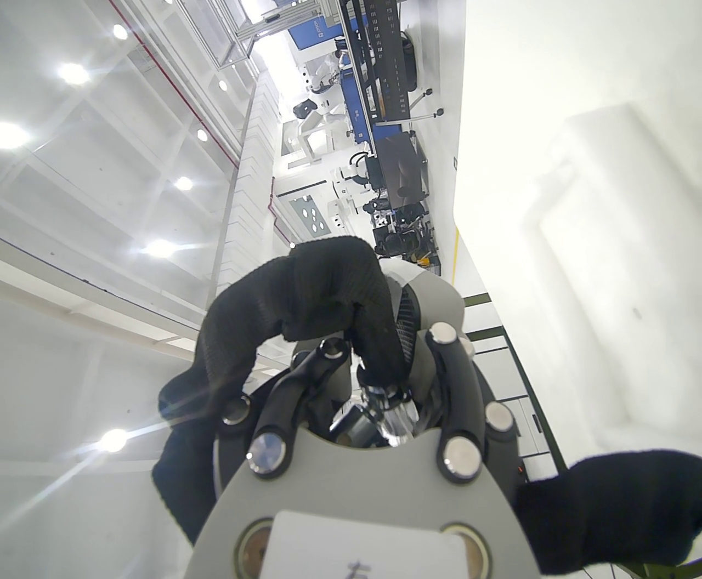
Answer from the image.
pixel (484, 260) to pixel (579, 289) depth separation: 28 centimeters
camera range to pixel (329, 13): 215 centimeters
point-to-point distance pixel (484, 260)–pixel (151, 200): 413 centimeters
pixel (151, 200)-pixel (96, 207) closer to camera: pixel (96, 207)
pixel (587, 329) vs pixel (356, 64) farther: pixel (356, 64)
